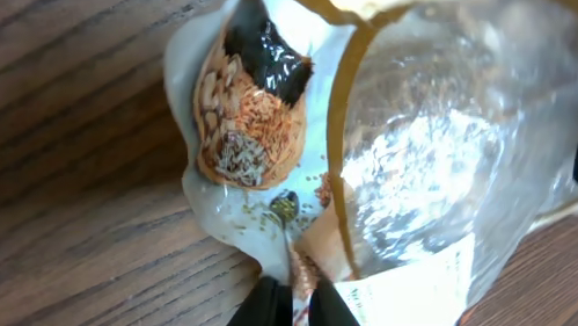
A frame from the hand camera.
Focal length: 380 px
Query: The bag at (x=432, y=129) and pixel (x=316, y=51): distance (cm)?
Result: Close to 3.9 centimetres.
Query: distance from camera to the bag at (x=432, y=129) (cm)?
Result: Somewhere near 10.0 centimetres.
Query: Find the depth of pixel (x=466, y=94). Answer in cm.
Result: That's 10.6 centimetres.
